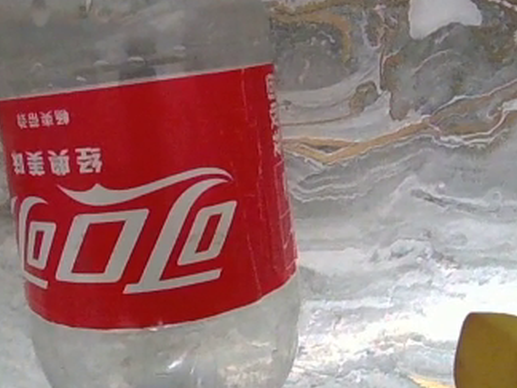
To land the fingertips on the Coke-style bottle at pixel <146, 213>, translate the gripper 0.3 inches to the left, 0.3 inches up and 1.0 inches forward.
